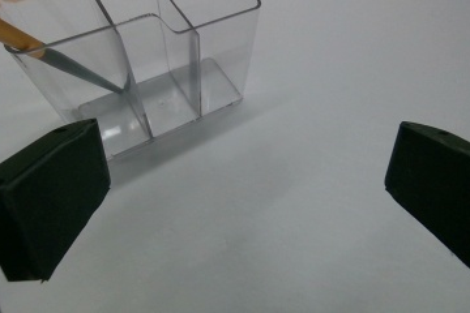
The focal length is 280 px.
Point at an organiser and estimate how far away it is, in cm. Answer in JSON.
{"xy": [169, 55], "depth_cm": 15.4}
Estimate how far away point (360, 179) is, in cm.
21.2
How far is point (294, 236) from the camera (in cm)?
18.9
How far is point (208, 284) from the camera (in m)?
0.17
